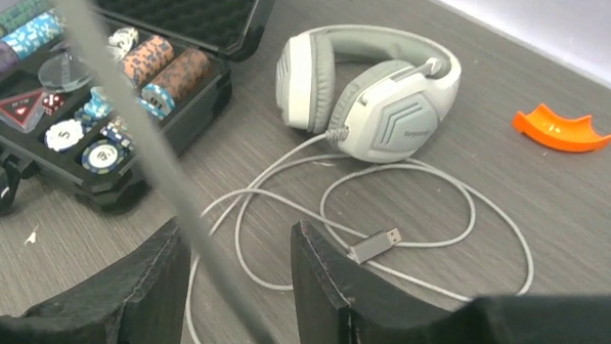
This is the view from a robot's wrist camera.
Query: Calling sorted(objects, key=lambda o: o.y) on pixel coordinates with y pointing down, which is first, the pale grey over-ear headset @ x=372, y=95 or the USB plug @ x=377, y=243? Answer in JSON.
Result: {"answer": "the pale grey over-ear headset"}
Query: Using top-left origin pixel coordinates, which of the pale grey over-ear headset @ x=372, y=95 or the USB plug @ x=377, y=243 has the maximum vertical coordinate? Answer in JSON.
Result: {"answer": "the USB plug"}
Query: Measuring the pale grey over-ear headset @ x=372, y=95's sideways offset from the gripper along the camera's left-to-right axis, is it negative or positive? Answer in JSON.
Result: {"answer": "positive"}
